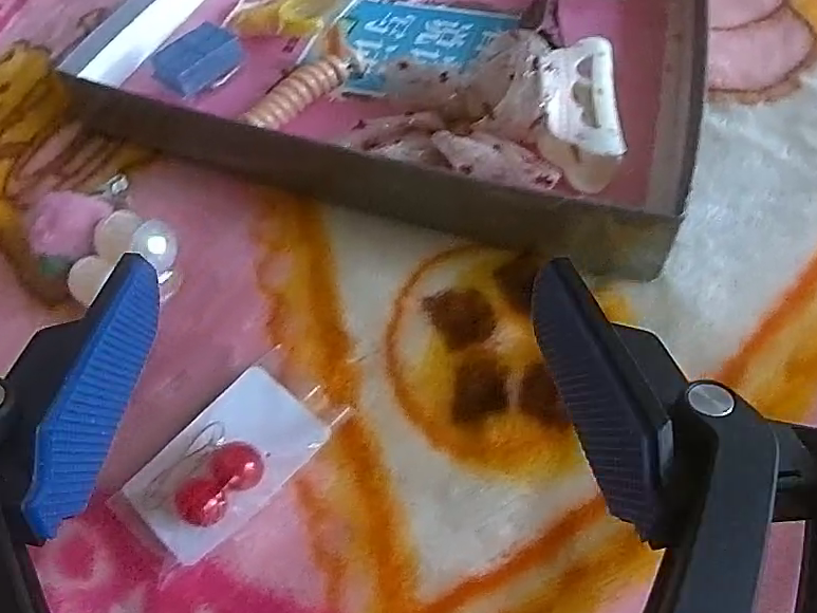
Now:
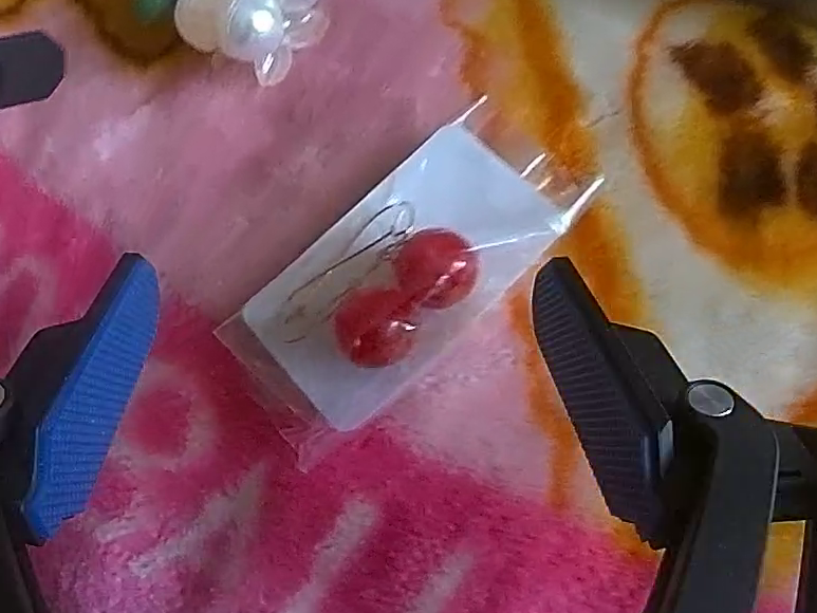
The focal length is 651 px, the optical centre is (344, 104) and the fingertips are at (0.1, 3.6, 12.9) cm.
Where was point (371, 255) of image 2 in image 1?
[197, 457]
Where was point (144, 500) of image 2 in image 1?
[69, 609]
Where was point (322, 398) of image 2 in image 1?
[173, 545]
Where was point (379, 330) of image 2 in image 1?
[203, 504]
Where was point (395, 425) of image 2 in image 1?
[222, 561]
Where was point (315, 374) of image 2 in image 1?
[167, 530]
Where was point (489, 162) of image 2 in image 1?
[279, 392]
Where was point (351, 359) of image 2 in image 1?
[187, 522]
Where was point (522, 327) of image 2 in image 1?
[306, 501]
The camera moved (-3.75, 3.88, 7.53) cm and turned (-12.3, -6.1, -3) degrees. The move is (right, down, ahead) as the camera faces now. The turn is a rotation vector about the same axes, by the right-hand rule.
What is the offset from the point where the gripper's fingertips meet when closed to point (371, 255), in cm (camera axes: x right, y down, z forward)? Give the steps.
In image 1: (197, 457)
Lens distortion: too large to triangulate
Estimated depth ~ 14.1 cm
Right of the camera = (x - centre x) * depth / focal length = (371 - 344) * 14.1 / 651 = 0.6 cm
Down from the camera = (y - centre y) * depth / focal length = (255 - 104) * 14.1 / 651 = 3.3 cm
Offset = (right, down, depth) - fingertips = (0.6, 3.3, 14.1) - (0.1, 3.6, 12.9) = (0.5, -0.3, 1.2) cm
If I closed now, would that point be between the fingertips? maybe
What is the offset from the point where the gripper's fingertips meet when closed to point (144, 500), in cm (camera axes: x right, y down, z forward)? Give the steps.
In image 1: (69, 609)
Lens distortion: too large to triangulate
Estimated depth ~ 12.9 cm
Right of the camera ~ -4.8 cm
Down from the camera ~ 9.5 cm
Offset = (right, down, depth) - fingertips = (-4.8, 9.5, 12.9) - (0.1, 3.6, 12.9) = (-4.9, 5.9, 0.0) cm
If I closed now, would that point be between the fingertips? no
